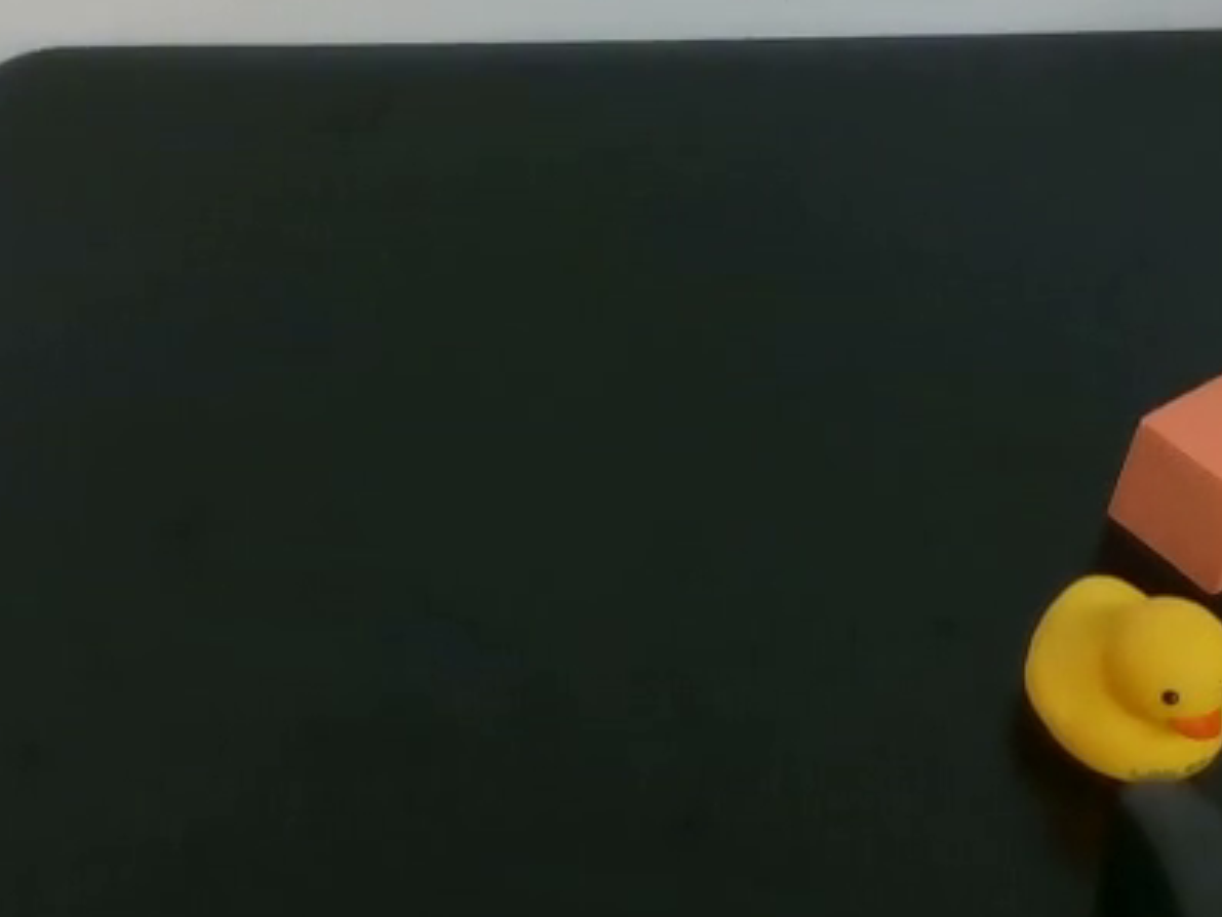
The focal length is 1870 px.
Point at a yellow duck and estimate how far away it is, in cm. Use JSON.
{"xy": [1134, 669], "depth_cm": 45.6}
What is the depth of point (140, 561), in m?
0.514
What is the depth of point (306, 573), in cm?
51.3
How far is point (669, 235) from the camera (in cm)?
63.9
